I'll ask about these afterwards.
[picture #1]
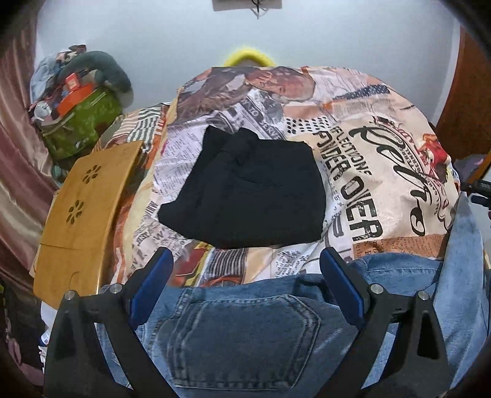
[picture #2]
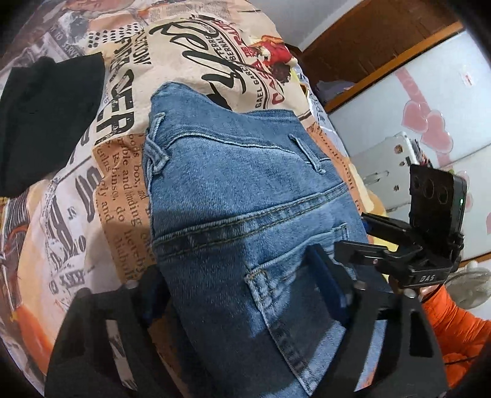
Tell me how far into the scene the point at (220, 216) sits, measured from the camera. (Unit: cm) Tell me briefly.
Estimated at 8.4 centimetres.
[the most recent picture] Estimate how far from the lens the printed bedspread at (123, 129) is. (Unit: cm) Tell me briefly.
Somewhere near 12.5 centimetres.
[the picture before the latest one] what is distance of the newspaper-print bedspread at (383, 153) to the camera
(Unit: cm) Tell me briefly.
The newspaper-print bedspread at (383, 153) sits about 25.5 centimetres away.
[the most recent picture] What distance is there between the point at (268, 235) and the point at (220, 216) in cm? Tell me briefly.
roughly 2.9 centimetres
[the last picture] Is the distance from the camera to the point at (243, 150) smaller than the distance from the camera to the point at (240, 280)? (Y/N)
N
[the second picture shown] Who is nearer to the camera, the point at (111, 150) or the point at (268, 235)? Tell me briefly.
the point at (268, 235)
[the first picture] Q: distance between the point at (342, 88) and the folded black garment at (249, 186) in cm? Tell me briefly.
Close to 41.1 centimetres.
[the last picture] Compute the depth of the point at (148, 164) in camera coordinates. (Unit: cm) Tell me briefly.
It's 9.1 centimetres away.
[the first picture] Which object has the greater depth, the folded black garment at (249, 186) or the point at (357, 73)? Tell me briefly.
It would be the point at (357, 73).
